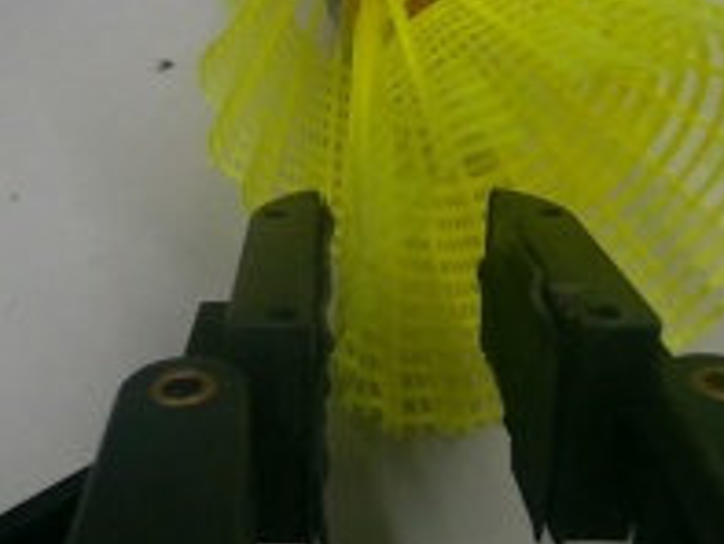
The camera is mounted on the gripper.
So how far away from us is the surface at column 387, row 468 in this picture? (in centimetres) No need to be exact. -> 11 centimetres
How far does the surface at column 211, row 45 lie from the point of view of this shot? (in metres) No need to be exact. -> 0.14 metres
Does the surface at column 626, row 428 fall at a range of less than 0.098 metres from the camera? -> Yep
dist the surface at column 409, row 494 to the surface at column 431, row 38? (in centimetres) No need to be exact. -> 6 centimetres
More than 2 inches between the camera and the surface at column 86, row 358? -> Yep
